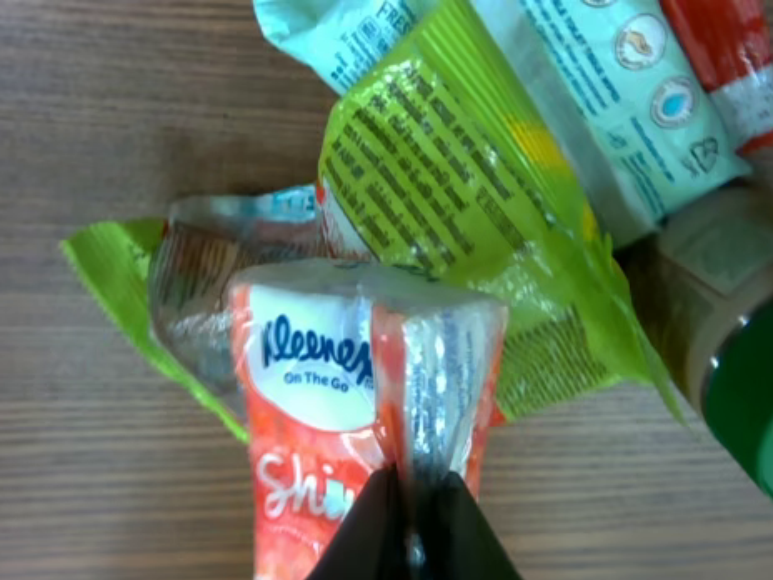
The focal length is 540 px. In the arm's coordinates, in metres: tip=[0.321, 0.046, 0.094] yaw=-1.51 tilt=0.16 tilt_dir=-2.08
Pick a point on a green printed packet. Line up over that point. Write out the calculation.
Green printed packet: pixel (453, 199)
Where the gripper would land: (378, 252)
Gap right in the picture: about 0.014 m
Gap up in the picture: about 0.036 m
Picture right, in the arm's axes = (cos(yaw), sin(yaw)) = (cos(-1.51), sin(-1.51)) = (0.061, -0.998)
Picture up, in the arm's axes = (-sin(yaw), cos(yaw)) = (0.998, 0.061)
Move = gap right * picture right + gap up * picture up = 0.014 * (0.061, -0.998) + 0.036 * (0.998, 0.061) = (0.037, -0.012) m
New position = tip + move = (0.321, 0.046) + (0.037, -0.012) = (0.358, 0.034) m
Distance to move = sqrt(0.037^2 + (-0.012)^2) = 0.039 m
Lined up before the move (within 0.02 m)? 0.039 >= 0.02, so no
